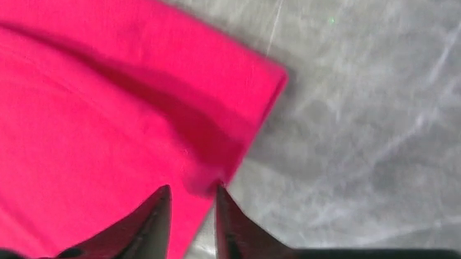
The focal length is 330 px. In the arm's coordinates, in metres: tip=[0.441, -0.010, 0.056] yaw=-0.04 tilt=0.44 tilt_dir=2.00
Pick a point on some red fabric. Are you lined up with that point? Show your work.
Red fabric: at (83, 95)
Going straight down, the gripper lands at: (206, 160)
Gap right in the picture ≈ -0.072 m
Gap up in the picture ≈ 0.030 m
Picture right, in the arm's axes = (cos(yaw), sin(yaw)) = (cos(-0.04), sin(-0.04)) = (0.999, -0.040)
Picture up, in the arm's axes = (-sin(yaw), cos(yaw)) = (0.040, 0.999)
Move = gap right · picture right + gap up · picture up = -0.072 · (0.999, -0.040) + 0.030 · (0.040, 0.999) = (-0.071, 0.033) m
Goal = tip + move = (0.441, -0.010) + (-0.071, 0.033) = (0.370, 0.023) m
Length of the move = √((-0.071)² + 0.033²) = 0.078 m
Lined up (within 0.02 m)? 0.078 ≥ 0.02, so no
